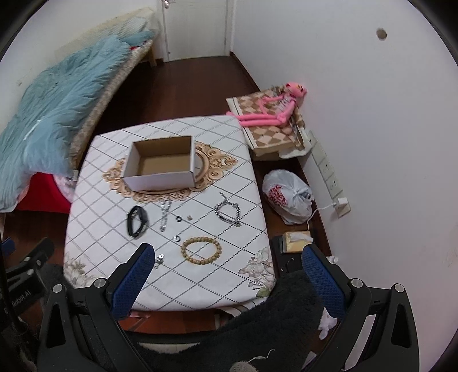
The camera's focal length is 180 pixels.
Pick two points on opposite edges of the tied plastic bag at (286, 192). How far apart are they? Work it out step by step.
Physical size ≈ 31.7 cm
Opposite edges: (269, 171), (308, 219)
Size in the image = √((308 − 269)² + (219 − 171)²) = 62 px
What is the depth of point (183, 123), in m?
0.557
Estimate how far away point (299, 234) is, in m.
0.747
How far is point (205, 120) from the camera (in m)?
0.567
